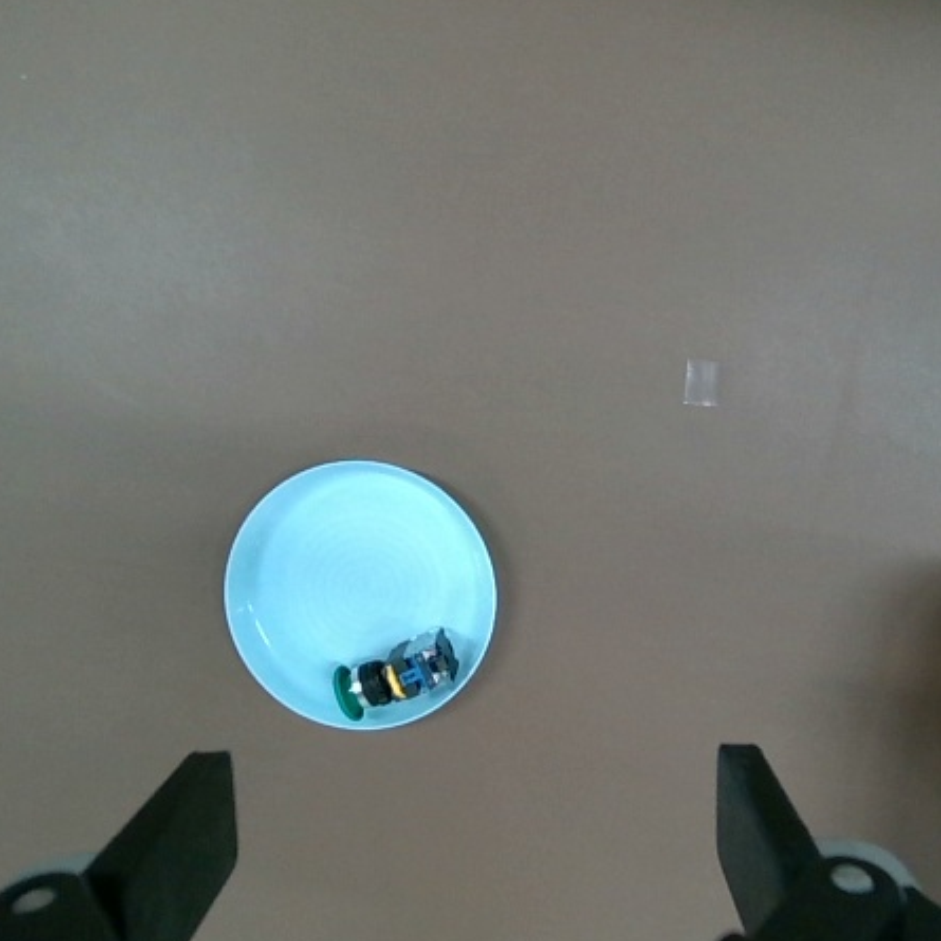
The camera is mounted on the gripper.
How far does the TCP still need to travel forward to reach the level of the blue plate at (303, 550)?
About 15.6 in
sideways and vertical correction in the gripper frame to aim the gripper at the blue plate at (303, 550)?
Left 5.8 in and down 1.5 in
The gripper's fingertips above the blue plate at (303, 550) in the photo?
No
